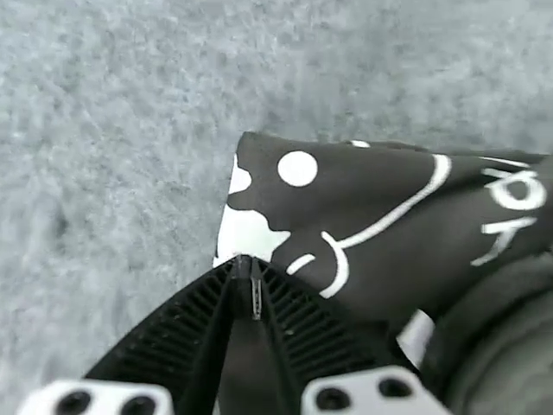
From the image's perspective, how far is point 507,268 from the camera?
0.446ft

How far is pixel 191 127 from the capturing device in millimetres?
136

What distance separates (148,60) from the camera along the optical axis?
0.133m

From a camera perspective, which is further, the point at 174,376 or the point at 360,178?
the point at 360,178

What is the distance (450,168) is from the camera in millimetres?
132

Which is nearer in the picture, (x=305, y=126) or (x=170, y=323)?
(x=170, y=323)

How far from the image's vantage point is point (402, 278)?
0.444 ft

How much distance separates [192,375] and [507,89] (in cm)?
15.4

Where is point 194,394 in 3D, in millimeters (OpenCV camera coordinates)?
(-15, 40, 83)

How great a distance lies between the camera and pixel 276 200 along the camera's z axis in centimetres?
13.1

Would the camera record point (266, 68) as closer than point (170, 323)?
No

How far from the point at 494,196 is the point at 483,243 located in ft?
0.053

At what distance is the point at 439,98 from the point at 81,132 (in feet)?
0.424

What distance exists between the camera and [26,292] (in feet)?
0.428

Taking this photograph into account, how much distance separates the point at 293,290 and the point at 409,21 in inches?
4.32

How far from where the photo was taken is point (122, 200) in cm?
13.3

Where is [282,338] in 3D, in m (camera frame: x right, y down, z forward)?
(0.004, 0.033, 0.098)

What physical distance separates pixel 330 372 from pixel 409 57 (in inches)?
4.62

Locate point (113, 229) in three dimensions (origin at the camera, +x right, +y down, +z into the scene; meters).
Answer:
(-0.051, 0.008, 0.133)

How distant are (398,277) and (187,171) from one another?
0.267ft

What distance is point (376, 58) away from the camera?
0.479ft
